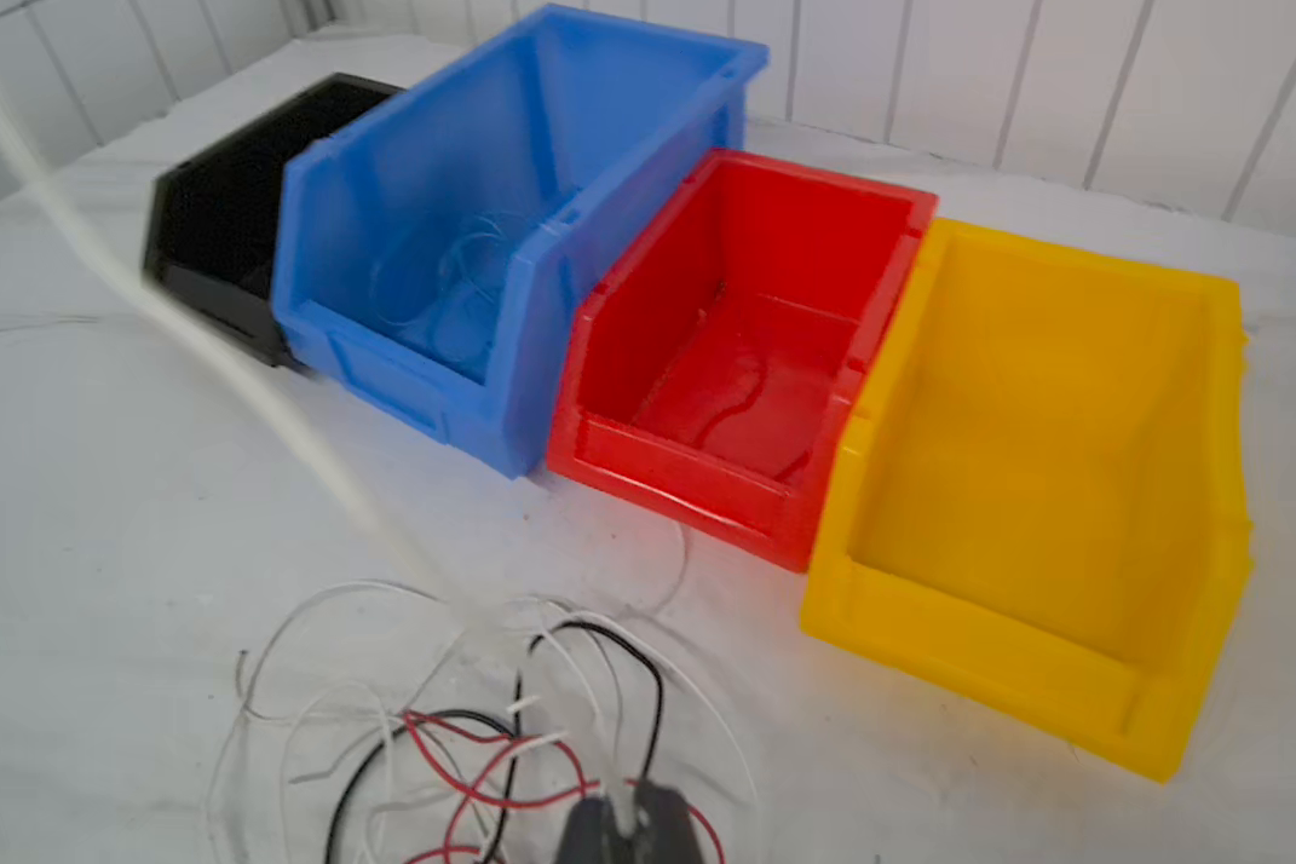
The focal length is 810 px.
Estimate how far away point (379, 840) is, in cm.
28.0
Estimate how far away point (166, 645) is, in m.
0.342
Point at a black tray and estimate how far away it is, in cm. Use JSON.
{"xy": [211, 241], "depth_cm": 49.1}
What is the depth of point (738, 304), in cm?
45.8
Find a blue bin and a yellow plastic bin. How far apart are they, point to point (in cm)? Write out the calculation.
Blue bin: at (477, 201), depth ≈ 48.6 cm
Yellow plastic bin: at (1034, 523), depth ≈ 34.3 cm
Gap in the image plane ≈ 30.4 cm
Depth gap = 48.6 - 34.3 = 14.3 cm
Straight-line distance = sqrt(gap in the image plane^2 + depth gap^2) = sqrt(30.4^2 + 14.3^2) = 33.6 cm
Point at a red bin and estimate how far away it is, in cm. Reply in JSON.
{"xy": [726, 337], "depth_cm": 44.0}
